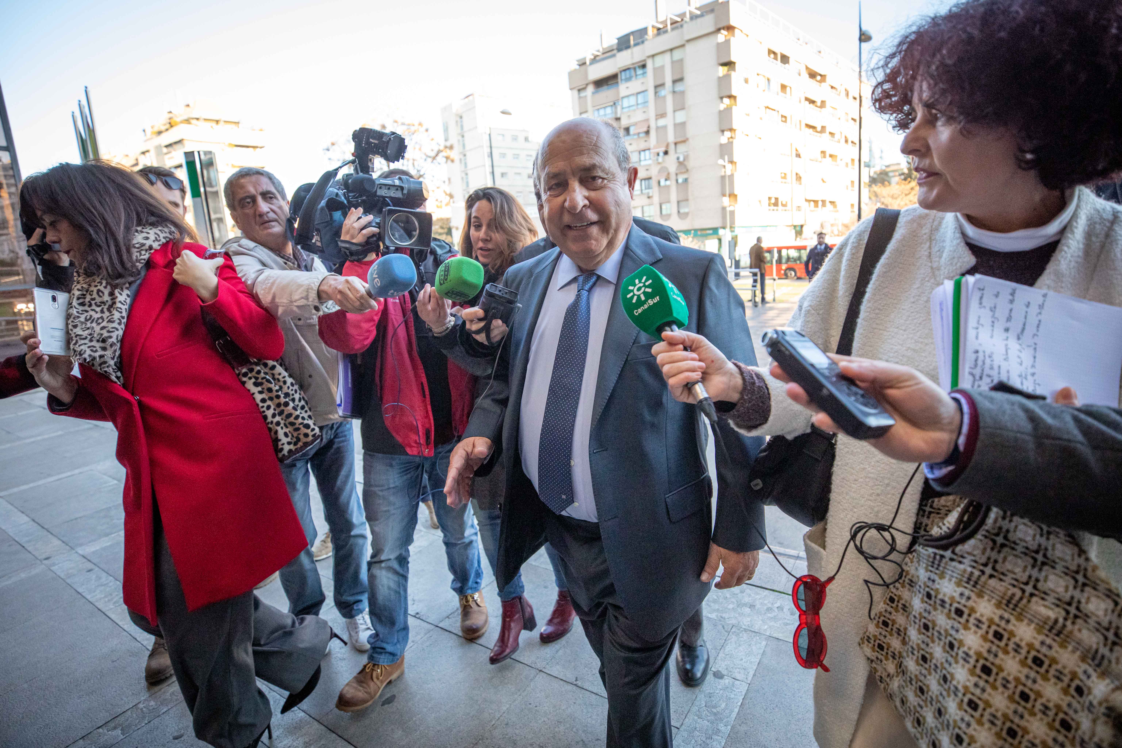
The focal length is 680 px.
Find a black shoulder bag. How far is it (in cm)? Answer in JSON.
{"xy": [816, 448], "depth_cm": 115.1}
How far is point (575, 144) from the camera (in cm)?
144.6
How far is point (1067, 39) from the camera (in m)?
0.868
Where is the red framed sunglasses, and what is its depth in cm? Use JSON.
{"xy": [809, 621], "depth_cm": 112.9}
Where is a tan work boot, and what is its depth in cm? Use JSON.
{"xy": [368, 685], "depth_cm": 192.8}
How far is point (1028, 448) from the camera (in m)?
0.779
